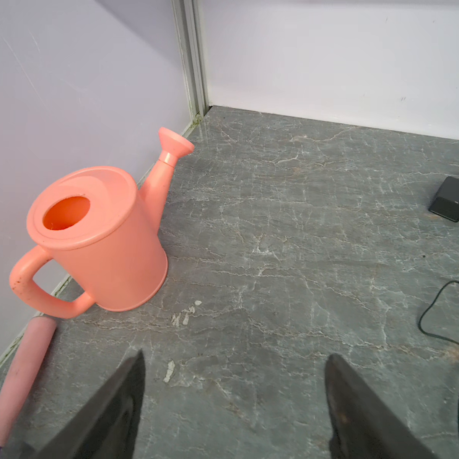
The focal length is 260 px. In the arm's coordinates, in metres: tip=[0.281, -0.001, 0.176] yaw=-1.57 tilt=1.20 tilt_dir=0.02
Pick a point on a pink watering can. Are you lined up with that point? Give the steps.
Pink watering can: at (94, 218)
Going straight down, the gripper lands at: (233, 432)
Error right in the picture ≈ -0.112 m
Error up in the picture ≈ 0.126 m
Picture right, in the arm's axes = (cos(yaw), sin(yaw)) = (cos(-1.57), sin(-1.57)) = (0.001, -1.000)
Picture up, in the arm's axes = (-sin(yaw), cos(yaw)) = (1.000, 0.001)
Move = error right × picture right + error up × picture up = -0.112 × (0.001, -1.000) + 0.126 × (1.000, 0.001) = (0.126, 0.112) m
New position = tip + move = (0.281, -0.001) + (0.126, 0.112) = (0.407, 0.111) m
Distance to move = √(0.126² + 0.112²) = 0.169 m
Lined up (within 0.02 m)? 0.169 ≥ 0.02, so no
